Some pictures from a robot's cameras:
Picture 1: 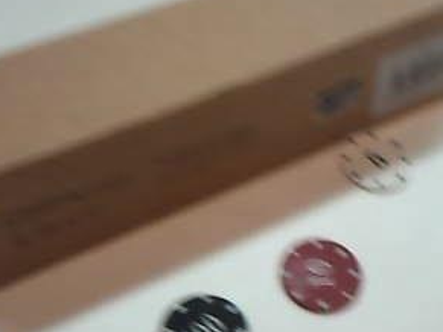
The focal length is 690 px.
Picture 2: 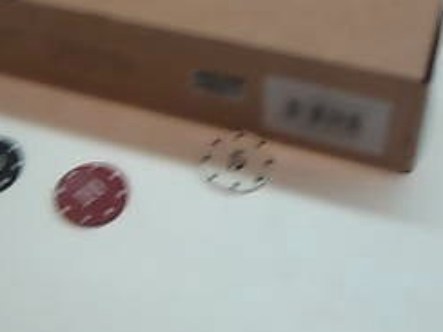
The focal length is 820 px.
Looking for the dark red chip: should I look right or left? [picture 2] left
